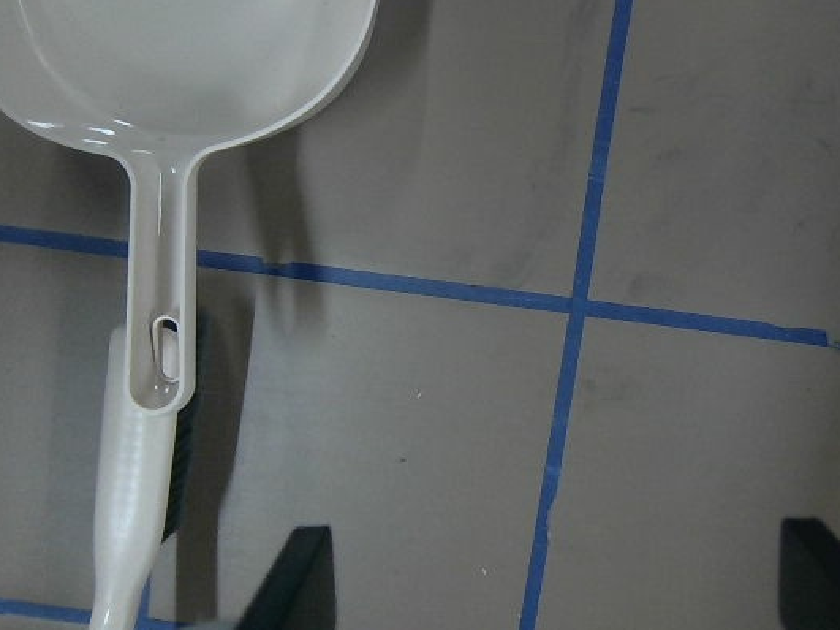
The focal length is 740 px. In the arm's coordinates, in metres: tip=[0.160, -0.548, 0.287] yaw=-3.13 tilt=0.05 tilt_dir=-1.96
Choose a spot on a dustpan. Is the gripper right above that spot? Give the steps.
Dustpan: at (179, 3)
Where the gripper would land: (515, 345)
Gap right in the image ~ -0.187 m
Gap up in the image ~ 0.201 m
Image right, in the arm's axes = (cos(yaw), sin(yaw)) = (cos(-3.13), sin(-3.13)) = (-1.000, -0.012)
Image up, in the arm's axes = (-sin(yaw), cos(yaw)) = (0.012, -1.000)
Move = gap right * image right + gap up * image up = -0.187 * (-1.000, -0.012) + 0.201 * (0.012, -1.000) = (0.189, -0.199) m
Target = tip + move = (0.160, -0.548) + (0.189, -0.199) = (0.349, -0.747) m
Length of the move = sqrt(0.189**2 + (-0.199)**2) = 0.274 m
Lined up (within 0.02 m)? 0.274 >= 0.02, so no
